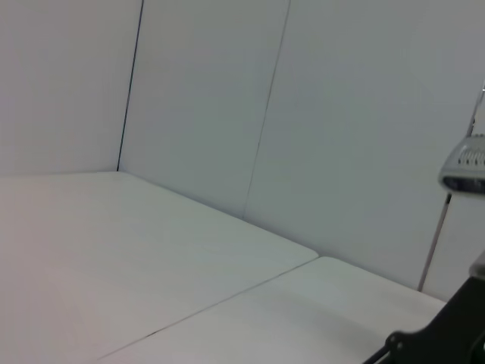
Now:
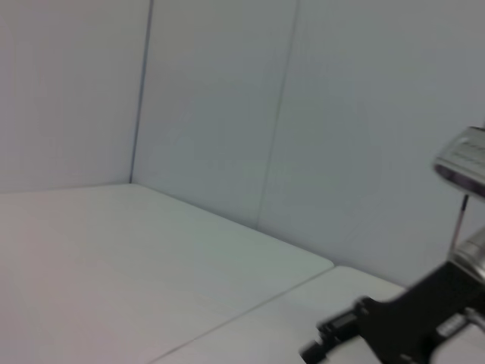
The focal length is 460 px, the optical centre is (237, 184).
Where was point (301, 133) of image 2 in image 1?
[289, 124]
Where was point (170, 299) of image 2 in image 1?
[153, 283]
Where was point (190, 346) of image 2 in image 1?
[171, 329]
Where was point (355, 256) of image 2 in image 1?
[340, 247]
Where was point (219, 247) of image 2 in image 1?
[205, 235]
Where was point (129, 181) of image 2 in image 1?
[117, 169]
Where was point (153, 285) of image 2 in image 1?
[137, 270]
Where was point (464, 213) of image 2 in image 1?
[449, 206]
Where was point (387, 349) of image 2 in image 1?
moved
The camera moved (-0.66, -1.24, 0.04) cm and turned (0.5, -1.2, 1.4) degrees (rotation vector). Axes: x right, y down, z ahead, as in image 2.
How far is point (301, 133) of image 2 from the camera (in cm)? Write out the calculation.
Match in image 1: (289, 124)
Lens distortion: small
Without the rotation = (289, 124) rotated by (-0.5, 1.2, -1.4) degrees = (297, 127)
Shift in y = 127 − 133 = -6 px, too small to triangulate
Depth by eye ≈ 88.7 cm
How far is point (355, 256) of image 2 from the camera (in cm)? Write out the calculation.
Match in image 1: (340, 247)
Lens distortion: small
Without the rotation = (340, 247) rotated by (-0.5, 1.2, -1.4) degrees = (352, 249)
Shift in y = 249 − 256 = -7 px, too small to triangulate
Depth by eye ≈ 85.1 cm
